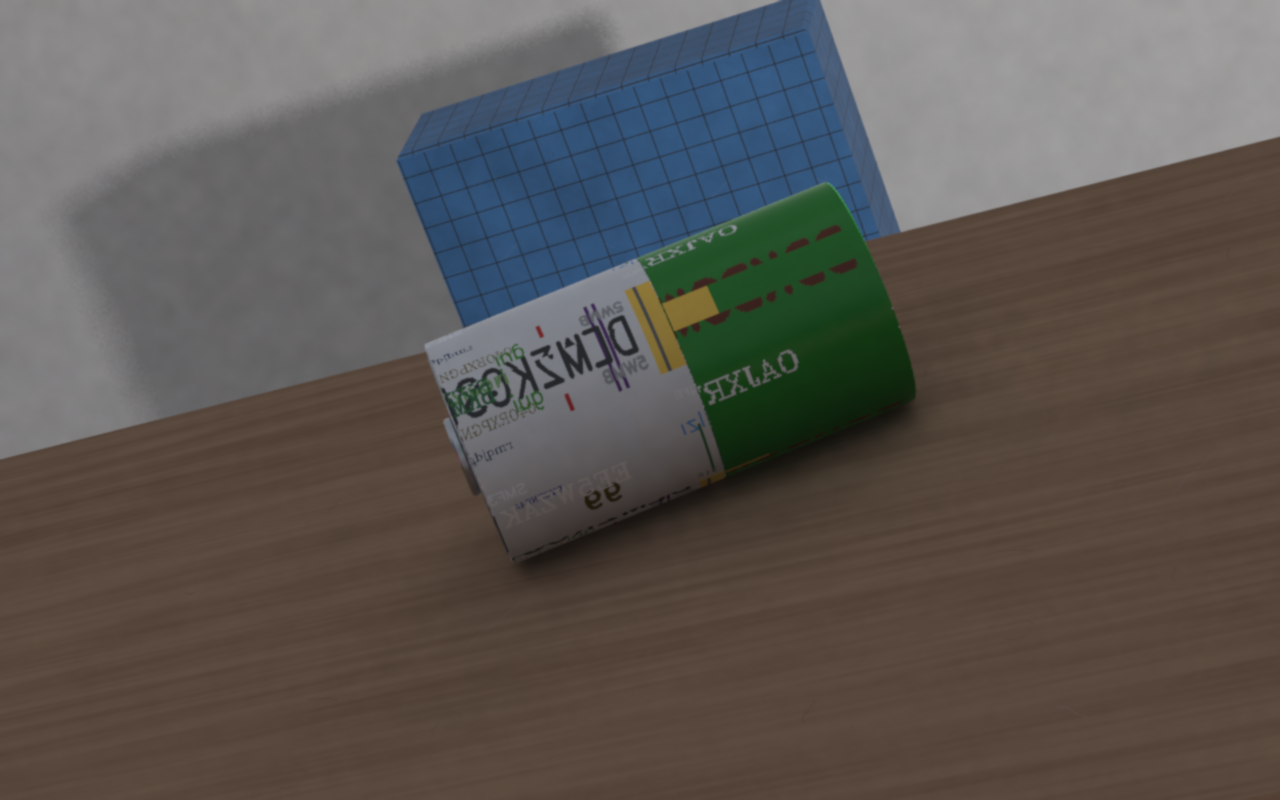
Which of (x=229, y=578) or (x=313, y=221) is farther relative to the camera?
(x=313, y=221)

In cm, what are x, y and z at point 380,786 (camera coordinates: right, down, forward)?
(-3.2, 4.8, 40.4)

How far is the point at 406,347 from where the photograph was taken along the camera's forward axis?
11.241 ft

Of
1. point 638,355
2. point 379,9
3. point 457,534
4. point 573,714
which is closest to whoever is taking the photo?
point 573,714

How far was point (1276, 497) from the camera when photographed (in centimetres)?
39.0

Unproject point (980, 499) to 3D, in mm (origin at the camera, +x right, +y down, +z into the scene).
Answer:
(44, 13, 419)

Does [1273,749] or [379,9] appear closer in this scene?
[1273,749]

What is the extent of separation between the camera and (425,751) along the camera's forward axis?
0.409 metres

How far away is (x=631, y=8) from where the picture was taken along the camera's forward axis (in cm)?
319.5

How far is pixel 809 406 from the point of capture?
442 millimetres

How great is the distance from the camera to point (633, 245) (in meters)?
2.487

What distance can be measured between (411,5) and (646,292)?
2846mm

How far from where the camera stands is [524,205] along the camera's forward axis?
248.4 cm

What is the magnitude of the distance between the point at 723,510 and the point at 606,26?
2.791m

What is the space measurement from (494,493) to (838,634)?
6.1cm

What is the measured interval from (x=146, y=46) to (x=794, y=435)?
297.2 cm

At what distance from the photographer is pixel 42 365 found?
11.646ft
